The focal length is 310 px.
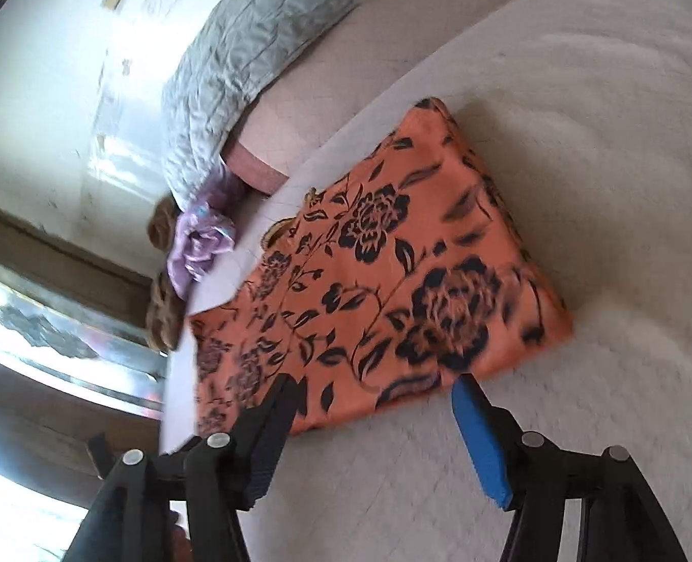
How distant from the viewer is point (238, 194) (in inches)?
27.52

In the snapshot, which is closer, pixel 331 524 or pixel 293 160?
pixel 331 524

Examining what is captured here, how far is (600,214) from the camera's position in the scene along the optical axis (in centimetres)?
11.5

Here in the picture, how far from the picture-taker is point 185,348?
0.677 m

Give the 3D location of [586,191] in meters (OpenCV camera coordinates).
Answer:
(0.127, -0.050, 0.126)

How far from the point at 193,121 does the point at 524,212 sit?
57.1cm

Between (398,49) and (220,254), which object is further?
(220,254)

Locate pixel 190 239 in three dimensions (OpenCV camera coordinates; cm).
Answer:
(-34.9, -9.4, 63.7)

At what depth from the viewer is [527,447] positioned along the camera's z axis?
6.3 centimetres

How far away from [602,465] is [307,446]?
213mm

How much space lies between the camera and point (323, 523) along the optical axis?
0.171m

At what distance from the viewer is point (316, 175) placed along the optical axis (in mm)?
441

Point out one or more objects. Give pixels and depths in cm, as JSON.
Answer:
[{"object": "grey pillow", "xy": [274, 38], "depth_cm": 37.1}]

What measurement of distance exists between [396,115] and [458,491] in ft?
1.195

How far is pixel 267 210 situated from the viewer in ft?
1.833

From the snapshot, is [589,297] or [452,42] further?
[452,42]

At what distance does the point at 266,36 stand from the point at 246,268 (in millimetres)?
388

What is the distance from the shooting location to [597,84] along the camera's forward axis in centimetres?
13.2
